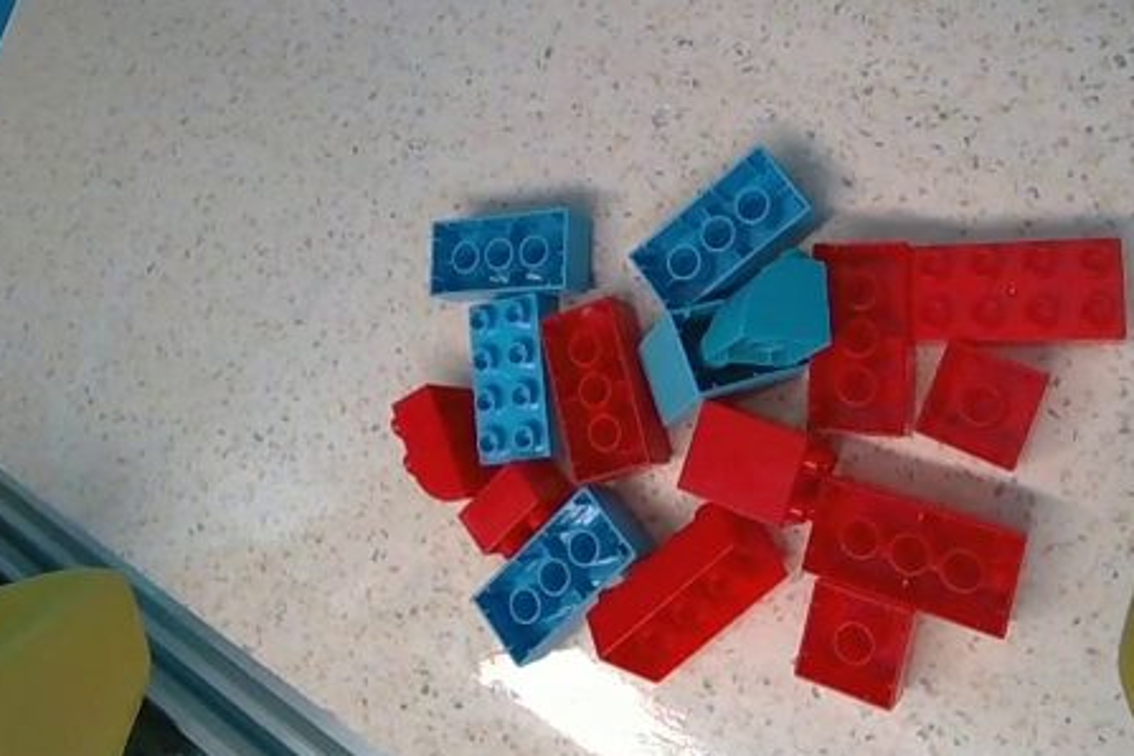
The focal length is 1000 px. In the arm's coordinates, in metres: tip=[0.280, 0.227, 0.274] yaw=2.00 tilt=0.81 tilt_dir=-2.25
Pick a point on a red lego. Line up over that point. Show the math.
Red lego: pixel (698, 582)
Spot straight below the gripper: (959, 530)
Gap right in the picture ~ -0.082 m
Gap up in the picture ~ -0.016 m
Picture right, in the arm's axes = (cos(yaw), sin(yaw)) = (cos(2.00), sin(2.00)) = (-0.416, 0.909)
Picture up, in the arm's axes = (-sin(yaw), cos(yaw)) = (-0.909, -0.416)
Move = gap right * picture right + gap up * picture up = -0.082 * (-0.416, 0.909) + (-0.016) * (-0.909, -0.416) = (0.049, -0.068) m
New position = tip + move = (0.280, 0.227) + (0.049, -0.068) = (0.329, 0.159) m
Distance to move = sqrt(0.049**2 + (-0.068)**2) = 0.084 m
Already lined up (within 0.02 m)? 0.084 >= 0.02, so no
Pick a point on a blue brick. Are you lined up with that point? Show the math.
Blue brick: pixel (536, 599)
Spot straight below the gripper: (959, 530)
Gap right in the picture ~ -0.149 m
Gap up in the picture ~ -0.025 m
Picture right, in the arm's axes = (cos(yaw), sin(yaw)) = (cos(2.00), sin(2.00)) = (-0.416, 0.909)
Picture up, in the arm's axes = (-sin(yaw), cos(yaw)) = (-0.909, -0.416)
Move = gap right * picture right + gap up * picture up = -0.149 * (-0.416, 0.909) + (-0.025) * (-0.909, -0.416) = (0.085, -0.125) m
New position = tip + move = (0.280, 0.227) + (0.085, -0.125) = (0.365, 0.102) m
Distance to move = sqrt(0.085**2 + (-0.125)**2) = 0.151 m
Lined up (within 0.02 m)? 0.151 >= 0.02, so no
